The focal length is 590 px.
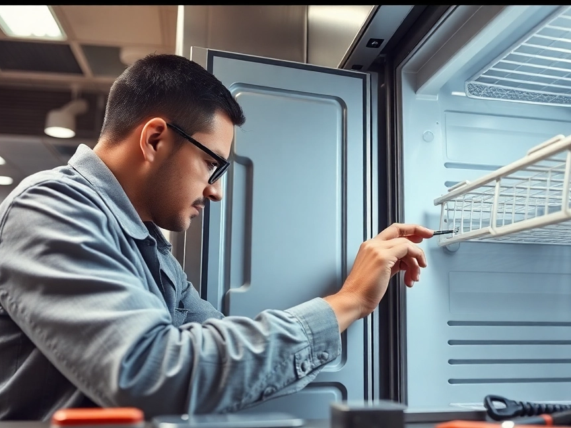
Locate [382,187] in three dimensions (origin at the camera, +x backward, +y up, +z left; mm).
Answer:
(-1300, 58, -213)

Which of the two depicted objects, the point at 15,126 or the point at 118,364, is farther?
the point at 15,126

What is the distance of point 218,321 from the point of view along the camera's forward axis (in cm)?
84

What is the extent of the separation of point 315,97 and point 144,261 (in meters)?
0.52

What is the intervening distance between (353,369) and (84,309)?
2.04ft

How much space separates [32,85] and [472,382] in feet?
12.3

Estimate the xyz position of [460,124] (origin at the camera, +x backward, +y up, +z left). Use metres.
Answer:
(-1.27, 0.19, -0.38)

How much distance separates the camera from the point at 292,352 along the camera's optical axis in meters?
0.84

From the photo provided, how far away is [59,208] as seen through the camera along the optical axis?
0.85m

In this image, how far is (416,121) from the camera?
1.25 m

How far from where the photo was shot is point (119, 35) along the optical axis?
3266 millimetres

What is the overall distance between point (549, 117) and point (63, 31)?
2.66m

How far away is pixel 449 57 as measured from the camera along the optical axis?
42.3 inches

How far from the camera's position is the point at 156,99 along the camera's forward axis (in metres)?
1.17

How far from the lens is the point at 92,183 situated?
105cm

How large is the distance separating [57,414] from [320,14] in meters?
1.28

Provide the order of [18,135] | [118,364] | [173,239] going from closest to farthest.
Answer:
[118,364] < [173,239] < [18,135]

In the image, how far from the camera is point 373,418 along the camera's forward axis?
20.5 inches

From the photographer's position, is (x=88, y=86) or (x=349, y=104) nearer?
(x=349, y=104)

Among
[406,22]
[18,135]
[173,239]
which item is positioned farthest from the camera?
[18,135]

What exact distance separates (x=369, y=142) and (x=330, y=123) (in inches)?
3.7

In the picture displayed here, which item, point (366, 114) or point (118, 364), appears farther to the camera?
point (366, 114)

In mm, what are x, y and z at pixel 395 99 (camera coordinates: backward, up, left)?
(-1275, 246, -237)
